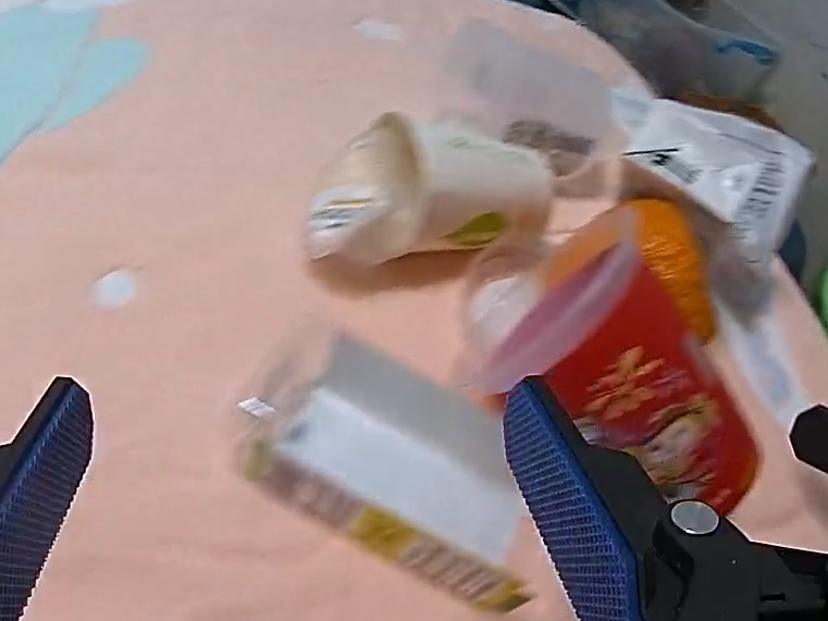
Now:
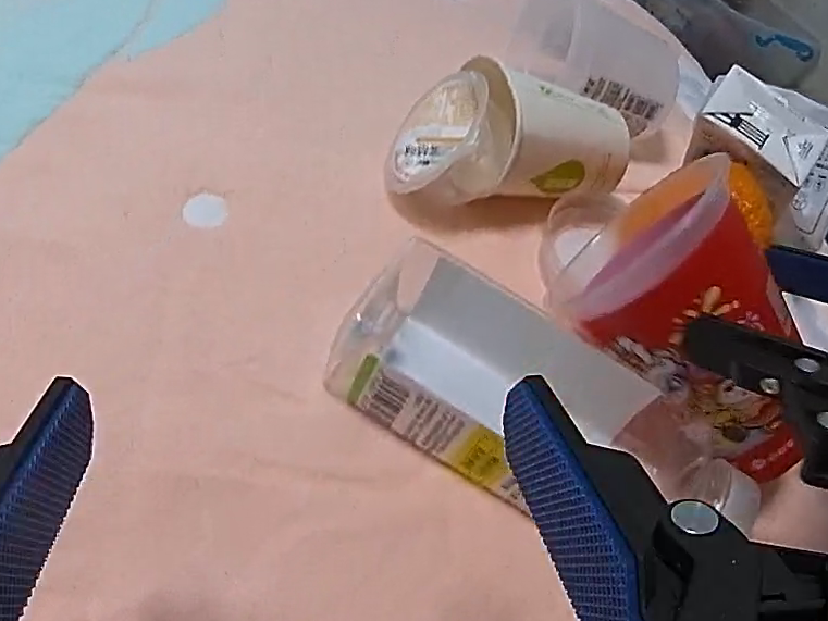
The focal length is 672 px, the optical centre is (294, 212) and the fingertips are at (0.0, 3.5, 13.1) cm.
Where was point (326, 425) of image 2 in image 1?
[227, 502]
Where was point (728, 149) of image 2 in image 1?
[651, 191]
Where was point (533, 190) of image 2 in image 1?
[451, 245]
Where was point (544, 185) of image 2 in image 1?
[461, 239]
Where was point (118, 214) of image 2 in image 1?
[32, 295]
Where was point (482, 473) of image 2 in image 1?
[386, 544]
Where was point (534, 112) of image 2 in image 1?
[447, 168]
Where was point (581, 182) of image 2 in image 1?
[502, 232]
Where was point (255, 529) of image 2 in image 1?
[156, 604]
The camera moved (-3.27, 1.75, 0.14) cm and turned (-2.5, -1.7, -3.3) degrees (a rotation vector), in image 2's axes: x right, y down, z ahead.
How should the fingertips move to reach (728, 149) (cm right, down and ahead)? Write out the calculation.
Match in image 1: (651, 191)
Lens distortion: too large to triangulate
Depth ~ 27.6 cm
Right of the camera ~ 21.1 cm
Down from the camera ~ -3.1 cm
Offset = (right, down, depth) - fingertips = (21.1, -3.1, 27.6) - (0.0, 3.5, 13.1) = (21.1, -6.6, 14.5) cm
Would the fingertips close on that exact spot? no
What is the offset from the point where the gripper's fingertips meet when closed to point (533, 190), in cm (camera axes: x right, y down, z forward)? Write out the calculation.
Match in image 1: (451, 245)
Lens distortion: too large to triangulate
Depth ~ 31.4 cm
Right of the camera ~ 11.7 cm
Down from the camera ~ -1.1 cm
Offset = (right, down, depth) - fingertips = (11.7, -1.1, 31.4) - (0.0, 3.5, 13.1) = (11.7, -4.6, 18.3) cm
Would the fingertips close on that exact spot? no
